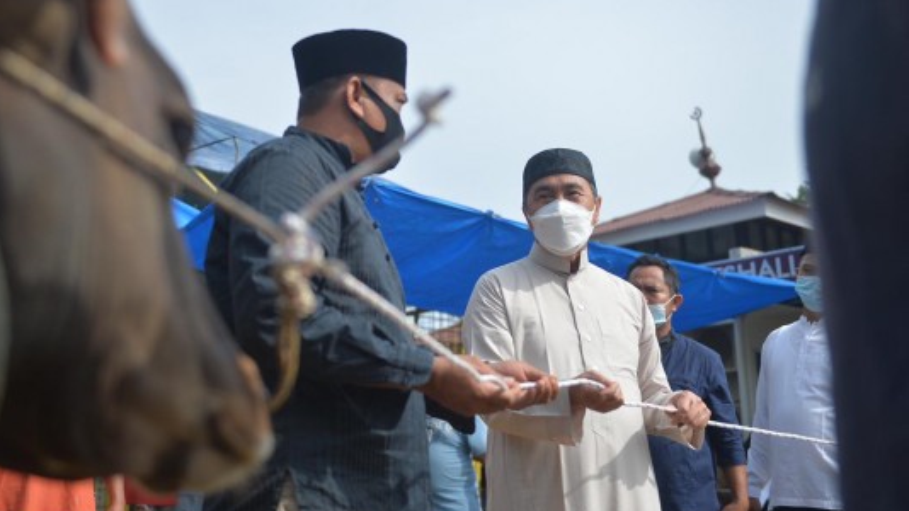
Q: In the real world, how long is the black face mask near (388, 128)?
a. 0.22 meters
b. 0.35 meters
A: a
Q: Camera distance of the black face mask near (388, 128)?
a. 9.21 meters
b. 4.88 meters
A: b
